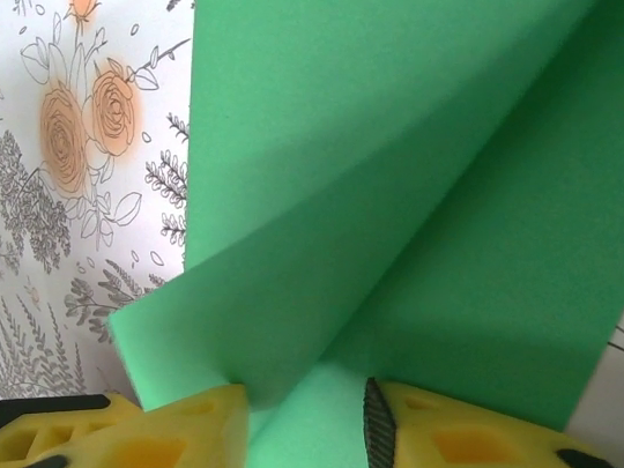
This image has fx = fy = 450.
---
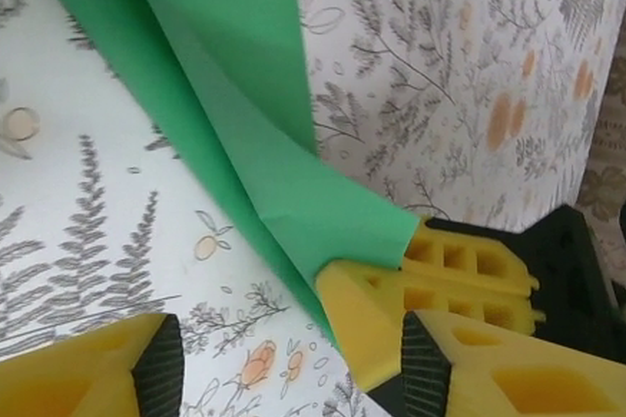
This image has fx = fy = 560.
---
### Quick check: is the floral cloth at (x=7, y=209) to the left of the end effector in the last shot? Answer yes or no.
yes

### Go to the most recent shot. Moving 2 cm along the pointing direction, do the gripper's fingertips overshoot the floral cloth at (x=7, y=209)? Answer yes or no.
no

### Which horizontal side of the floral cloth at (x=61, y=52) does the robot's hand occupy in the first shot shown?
right

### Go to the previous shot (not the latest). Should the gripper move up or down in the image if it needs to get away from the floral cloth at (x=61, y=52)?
down

